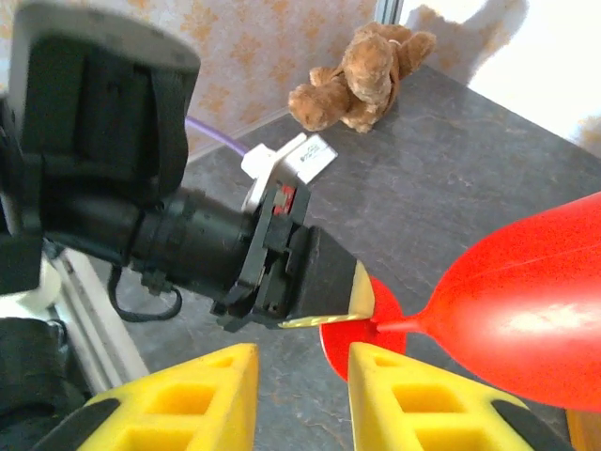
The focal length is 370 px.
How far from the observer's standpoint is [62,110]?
0.14m

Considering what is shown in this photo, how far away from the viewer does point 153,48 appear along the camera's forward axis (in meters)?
0.16

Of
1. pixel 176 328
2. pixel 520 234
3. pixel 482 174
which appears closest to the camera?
pixel 520 234

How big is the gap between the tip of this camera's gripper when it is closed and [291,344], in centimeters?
31.7

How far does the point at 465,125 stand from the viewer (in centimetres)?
62.8

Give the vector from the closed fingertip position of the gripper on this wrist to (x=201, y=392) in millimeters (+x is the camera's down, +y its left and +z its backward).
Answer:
(-2, 21, 22)

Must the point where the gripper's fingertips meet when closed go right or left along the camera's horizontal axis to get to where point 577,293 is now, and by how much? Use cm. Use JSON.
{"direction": "right", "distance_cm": 8.9}

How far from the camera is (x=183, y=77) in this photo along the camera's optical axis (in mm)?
159

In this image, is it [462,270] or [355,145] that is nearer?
[462,270]

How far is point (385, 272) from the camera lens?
1.480 feet

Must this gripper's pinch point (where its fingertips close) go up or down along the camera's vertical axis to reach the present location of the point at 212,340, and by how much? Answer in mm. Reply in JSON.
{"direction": "down", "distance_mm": 93}

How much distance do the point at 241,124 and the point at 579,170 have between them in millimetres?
568

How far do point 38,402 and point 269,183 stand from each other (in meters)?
0.21

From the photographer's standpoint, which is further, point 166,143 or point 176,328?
point 176,328

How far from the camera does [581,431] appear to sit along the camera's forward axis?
1.088 ft

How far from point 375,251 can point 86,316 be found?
0.35m

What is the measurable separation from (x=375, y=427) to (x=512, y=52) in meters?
0.72

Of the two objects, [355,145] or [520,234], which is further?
[355,145]

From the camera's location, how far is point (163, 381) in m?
0.07

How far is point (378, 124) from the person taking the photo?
2.056 ft

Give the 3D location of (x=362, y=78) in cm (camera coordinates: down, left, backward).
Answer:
(-18.4, -7.4, -46.8)

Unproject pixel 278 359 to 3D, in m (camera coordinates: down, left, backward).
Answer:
(0.144, 0.027, -0.386)

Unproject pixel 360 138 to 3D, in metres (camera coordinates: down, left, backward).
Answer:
(-0.138, -0.092, -0.603)

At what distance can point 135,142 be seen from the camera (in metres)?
0.16

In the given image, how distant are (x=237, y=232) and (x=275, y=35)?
519 mm

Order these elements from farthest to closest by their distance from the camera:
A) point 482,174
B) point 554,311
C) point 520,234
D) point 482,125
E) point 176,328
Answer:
point 482,125
point 482,174
point 176,328
point 520,234
point 554,311

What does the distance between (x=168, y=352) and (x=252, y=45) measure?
47.9 centimetres
